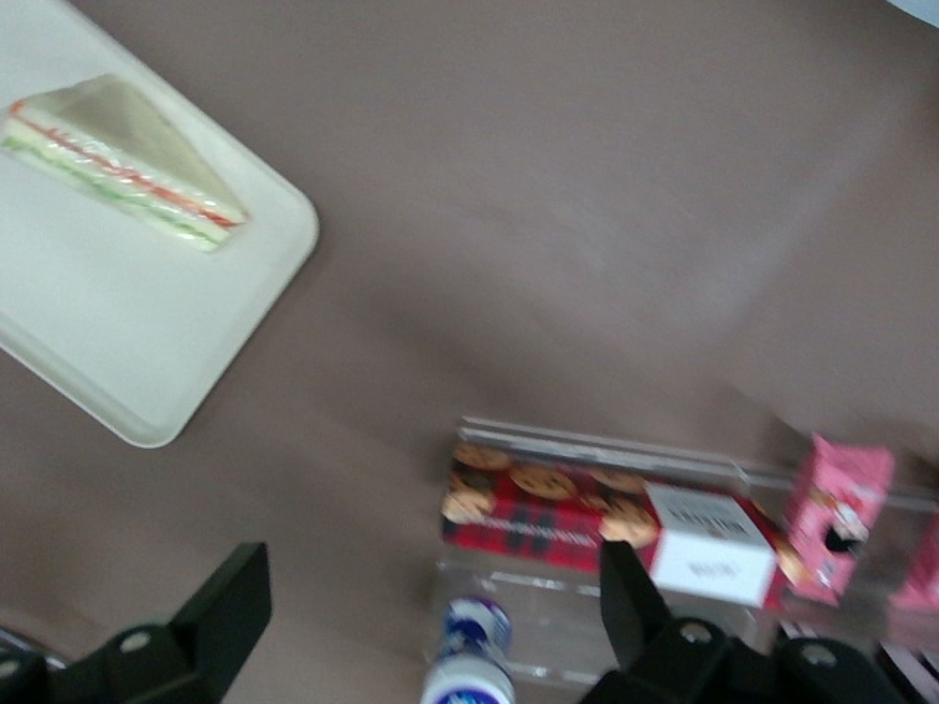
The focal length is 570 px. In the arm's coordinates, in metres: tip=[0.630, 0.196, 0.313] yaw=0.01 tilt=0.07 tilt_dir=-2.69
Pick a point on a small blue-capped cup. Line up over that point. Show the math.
Small blue-capped cup: pixel (473, 646)
Where the gripper would land: (491, 355)
Gap right in the picture ≈ -0.010 m
Gap up in the picture ≈ -0.163 m
Picture right, in the arm's axes = (cos(yaw), sin(yaw)) = (cos(0.01), sin(0.01)) = (1.000, 0.010)
Picture up, in the arm's axes = (-sin(yaw), cos(yaw)) = (-0.010, 1.000)
Move = gap right × picture right + gap up × picture up = -0.010 × (1.000, 0.010) + (-0.163) × (-0.010, 1.000) = (-0.008, -0.163) m
New position = tip + move = (0.630, 0.196) + (-0.008, -0.163) = (0.622, 0.033) m
Length of the move = √((-0.008)² + (-0.163)²) = 0.163 m
Lined up before moving (within 0.02 m)? 0.163 ≥ 0.02, so no
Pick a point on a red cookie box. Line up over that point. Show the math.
Red cookie box: pixel (587, 514)
Where the gripper would land: (491, 355)
Gap right in the picture ≈ 0.066 m
Gap up in the picture ≈ -0.089 m
Picture right, in the arm's axes = (cos(yaw), sin(yaw)) = (cos(0.01), sin(0.01)) = (1.000, 0.010)
Picture up, in the arm's axes = (-sin(yaw), cos(yaw)) = (-0.010, 1.000)
Move = gap right × picture right + gap up × picture up = 0.066 × (1.000, 0.010) + (-0.089) × (-0.010, 1.000) = (0.067, -0.088) m
New position = tip + move = (0.630, 0.196) + (0.067, -0.088) = (0.697, 0.108) m
Length of the move = √(0.067² + (-0.088)²) = 0.111 m
Lined up before moving (within 0.02 m)? 0.111 ≥ 0.02, so no
